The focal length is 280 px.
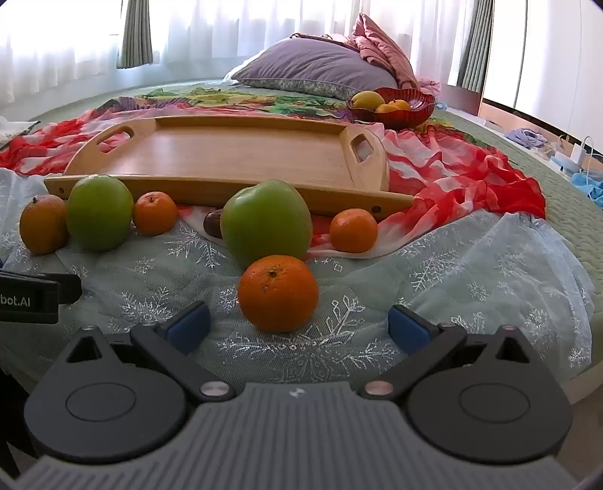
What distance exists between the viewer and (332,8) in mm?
1231

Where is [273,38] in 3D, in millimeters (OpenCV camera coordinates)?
(-144, -1225, 1382)

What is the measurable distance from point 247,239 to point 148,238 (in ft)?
0.288

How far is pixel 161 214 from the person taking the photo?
0.186 meters

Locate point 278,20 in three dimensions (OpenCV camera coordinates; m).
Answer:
(-0.117, -1.327, 1.316)

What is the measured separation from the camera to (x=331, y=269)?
17.2cm

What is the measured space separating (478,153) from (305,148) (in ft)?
1.115

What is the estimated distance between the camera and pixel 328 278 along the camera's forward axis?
166mm

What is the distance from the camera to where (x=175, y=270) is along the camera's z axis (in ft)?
0.536

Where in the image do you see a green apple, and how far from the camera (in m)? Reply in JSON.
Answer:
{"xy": [265, 222], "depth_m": 0.151}

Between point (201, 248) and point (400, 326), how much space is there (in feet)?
0.435

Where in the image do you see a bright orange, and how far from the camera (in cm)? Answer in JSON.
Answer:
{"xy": [277, 293], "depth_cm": 12.4}

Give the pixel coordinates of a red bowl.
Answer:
(418, 109)

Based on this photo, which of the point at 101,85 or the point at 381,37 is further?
the point at 101,85

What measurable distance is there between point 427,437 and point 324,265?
0.138 metres

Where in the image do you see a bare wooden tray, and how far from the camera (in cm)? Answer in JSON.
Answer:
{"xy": [225, 150], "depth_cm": 32.2}

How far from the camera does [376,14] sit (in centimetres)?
124.2

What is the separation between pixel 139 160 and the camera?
29.2 centimetres

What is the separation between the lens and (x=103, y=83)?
1.226m

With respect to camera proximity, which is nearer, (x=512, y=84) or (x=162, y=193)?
(x=162, y=193)

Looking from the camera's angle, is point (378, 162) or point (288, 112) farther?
point (288, 112)
